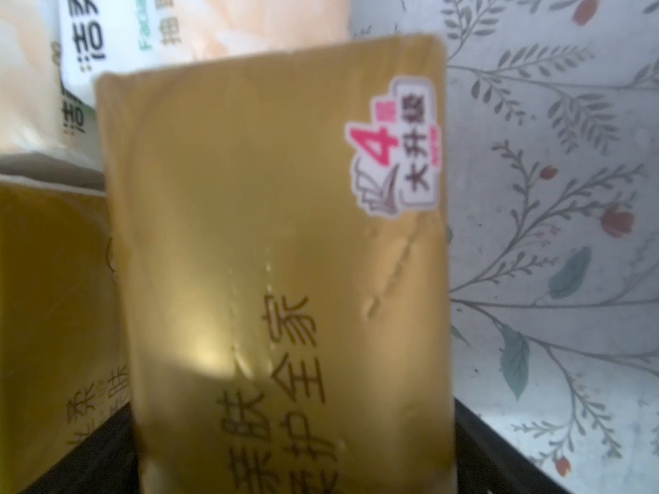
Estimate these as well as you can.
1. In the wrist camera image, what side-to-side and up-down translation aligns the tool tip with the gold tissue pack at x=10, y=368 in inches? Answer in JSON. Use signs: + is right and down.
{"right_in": -3.2, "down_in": -0.9}
